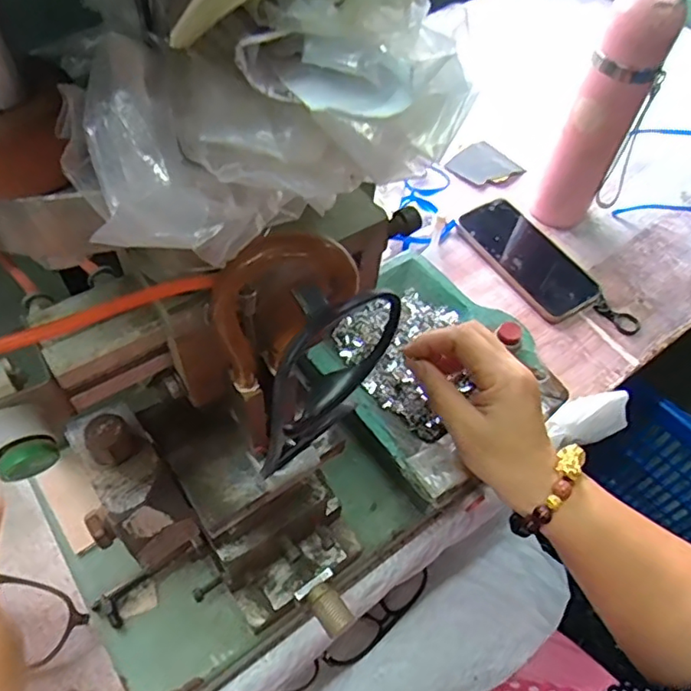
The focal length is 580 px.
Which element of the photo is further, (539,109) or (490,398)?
(539,109)

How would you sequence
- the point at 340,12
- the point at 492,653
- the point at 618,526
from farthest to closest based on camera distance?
the point at 492,653, the point at 618,526, the point at 340,12

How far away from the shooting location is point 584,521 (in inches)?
14.15

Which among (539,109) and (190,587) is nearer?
(190,587)

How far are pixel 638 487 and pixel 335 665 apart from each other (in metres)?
0.77

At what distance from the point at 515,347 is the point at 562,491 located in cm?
13.3

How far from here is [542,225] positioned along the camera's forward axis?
2.154 feet

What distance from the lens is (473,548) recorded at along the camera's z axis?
2.131 feet

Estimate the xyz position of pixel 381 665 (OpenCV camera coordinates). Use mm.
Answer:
(35, 309, 561)

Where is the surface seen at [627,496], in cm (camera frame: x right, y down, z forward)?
(55.5, 29.8, 113.1)

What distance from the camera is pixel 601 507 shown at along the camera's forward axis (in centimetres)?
36.9

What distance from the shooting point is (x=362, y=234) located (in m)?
0.22

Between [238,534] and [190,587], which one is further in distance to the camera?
[190,587]

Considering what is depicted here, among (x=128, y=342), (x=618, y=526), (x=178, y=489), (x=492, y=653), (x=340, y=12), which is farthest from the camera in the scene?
(x=492, y=653)

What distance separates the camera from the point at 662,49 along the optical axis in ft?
1.57

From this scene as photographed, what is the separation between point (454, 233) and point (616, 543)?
37.4 centimetres

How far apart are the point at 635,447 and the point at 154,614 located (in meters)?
0.92

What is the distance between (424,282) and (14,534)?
1.229 ft

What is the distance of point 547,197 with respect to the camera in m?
0.64

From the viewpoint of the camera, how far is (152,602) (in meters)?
0.37

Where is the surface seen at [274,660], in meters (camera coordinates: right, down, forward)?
(-0.048, 0.213, 0.393)

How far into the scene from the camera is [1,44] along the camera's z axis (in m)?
0.12

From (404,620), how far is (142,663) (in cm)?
31.5
